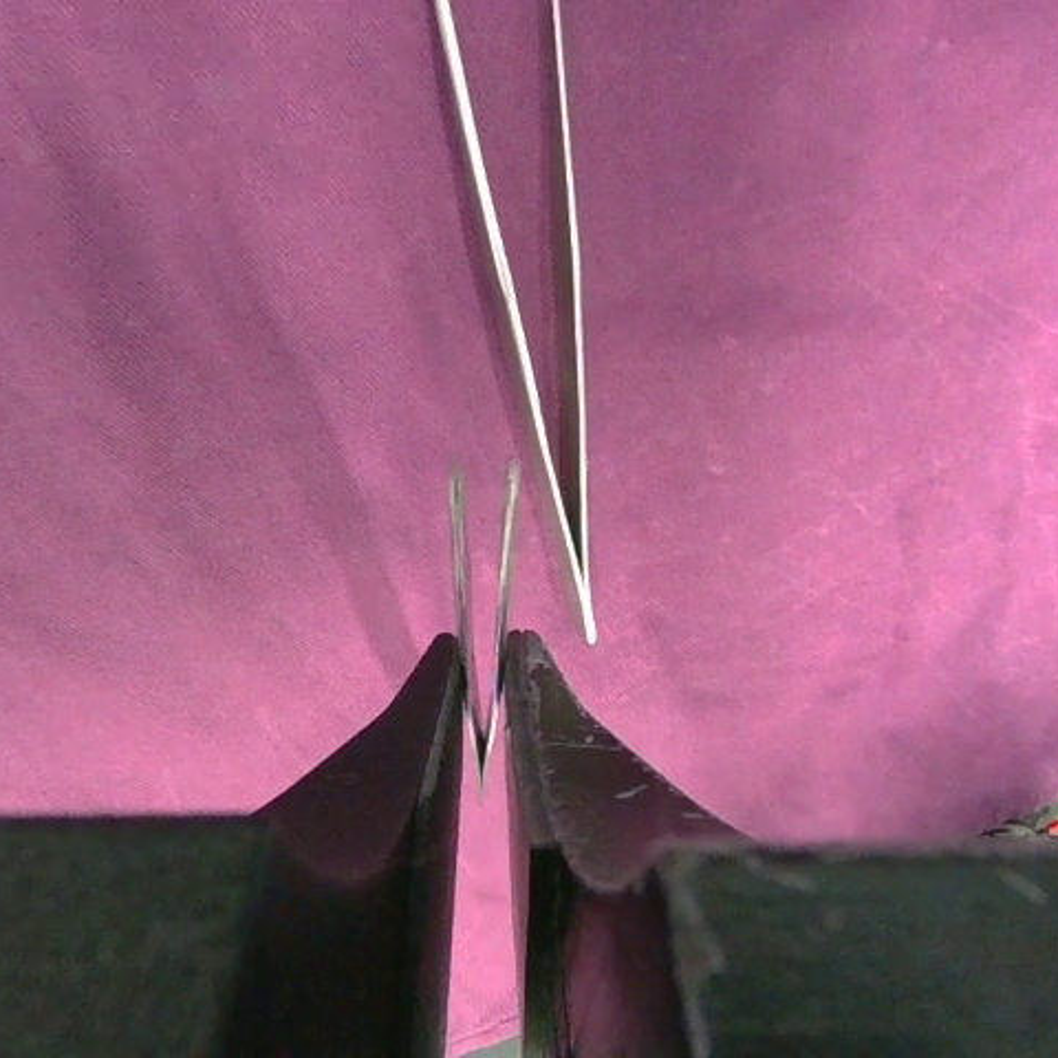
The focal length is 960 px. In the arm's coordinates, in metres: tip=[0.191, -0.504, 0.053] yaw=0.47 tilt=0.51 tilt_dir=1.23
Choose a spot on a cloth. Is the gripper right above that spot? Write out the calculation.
Cloth: at (25, 380)
Where the gripper would land: (419, 551)
Gap right in the picture ≈ -0.058 m
Gap up in the picture ≈ 0.042 m
Picture right, in the arm's axes = (cos(yaw), sin(yaw)) = (cos(0.47), sin(0.47)) = (0.892, 0.453)
Picture up, in the arm's axes = (-sin(yaw), cos(yaw)) = (-0.453, 0.892)
Move = gap right * picture right + gap up * picture up = -0.058 * (0.892, 0.453) + 0.042 * (-0.453, 0.892) = (-0.071, 0.011) m
New position = tip + move = (0.191, -0.504) + (-0.071, 0.011) = (0.120, -0.493) m
Length of the move = sqrt((-0.071)^2 + 0.011^2) = 0.072 m
Lined up (within 0.02 m)? 0.072 >= 0.02, so no
